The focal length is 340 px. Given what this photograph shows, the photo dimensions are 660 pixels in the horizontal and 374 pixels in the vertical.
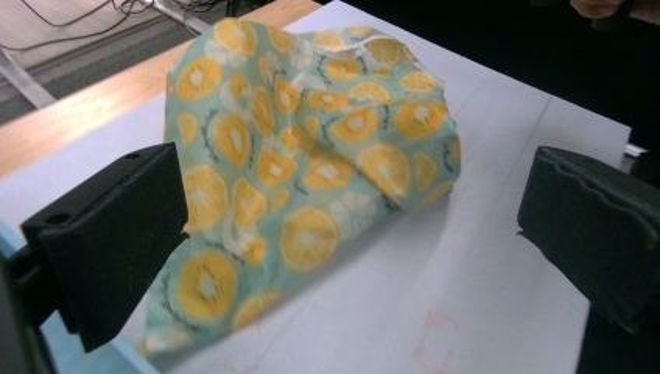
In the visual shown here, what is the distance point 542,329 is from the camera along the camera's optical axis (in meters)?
0.281

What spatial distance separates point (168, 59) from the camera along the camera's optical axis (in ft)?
1.596

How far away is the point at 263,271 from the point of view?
0.876ft

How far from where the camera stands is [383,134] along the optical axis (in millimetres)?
293

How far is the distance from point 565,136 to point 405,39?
275 millimetres

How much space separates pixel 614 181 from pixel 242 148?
0.269 m

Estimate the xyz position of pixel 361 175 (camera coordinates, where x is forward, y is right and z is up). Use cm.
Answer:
(29.0, 2.9, 0.9)

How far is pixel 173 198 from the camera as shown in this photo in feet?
0.263

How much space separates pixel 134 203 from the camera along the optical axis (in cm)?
6.6

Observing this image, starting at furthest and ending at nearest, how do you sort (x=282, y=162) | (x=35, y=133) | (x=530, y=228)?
(x=35, y=133) > (x=282, y=162) > (x=530, y=228)

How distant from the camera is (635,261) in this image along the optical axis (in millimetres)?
59

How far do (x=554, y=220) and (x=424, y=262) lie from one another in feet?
0.794

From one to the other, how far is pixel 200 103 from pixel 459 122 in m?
0.314

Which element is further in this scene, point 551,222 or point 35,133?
point 35,133

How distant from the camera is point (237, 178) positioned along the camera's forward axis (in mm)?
286

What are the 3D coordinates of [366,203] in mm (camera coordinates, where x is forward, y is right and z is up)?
(282, 32, -14)

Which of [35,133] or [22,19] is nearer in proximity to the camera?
[35,133]
